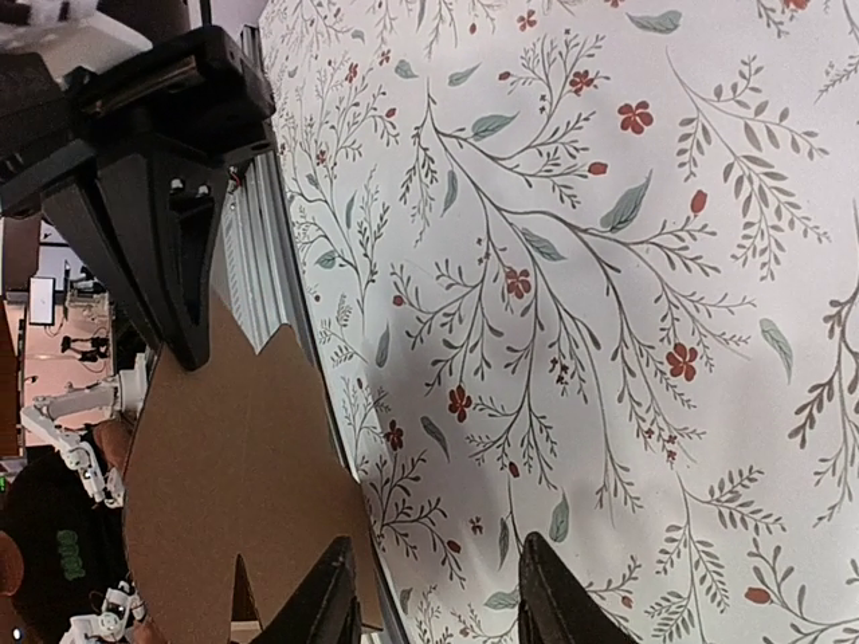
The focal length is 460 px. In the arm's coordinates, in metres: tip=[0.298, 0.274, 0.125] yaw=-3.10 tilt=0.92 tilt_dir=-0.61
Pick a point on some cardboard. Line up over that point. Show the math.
Cardboard: at (216, 458)
Going straight down, the gripper lands at: (635, 455)
Gap right in the picture ≈ -0.098 m
Gap up in the picture ≈ 0.008 m
Picture right, in the arm's axes = (cos(yaw), sin(yaw)) = (cos(-3.10), sin(-3.10)) = (-0.999, -0.042)
Picture up, in the arm's axes = (-sin(yaw), cos(yaw)) = (0.042, -0.999)
Move = gap right · picture right + gap up · picture up = -0.098 · (-0.999, -0.042) + 0.008 · (0.042, -0.999) = (0.098, -0.004) m
New position = tip + move = (0.298, 0.274) + (0.098, -0.004) = (0.396, 0.270) m
Length of the move = √(0.098² + (-0.004)²) = 0.098 m
Lined up before the move (within 0.02 m)? 0.098 ≥ 0.02, so no
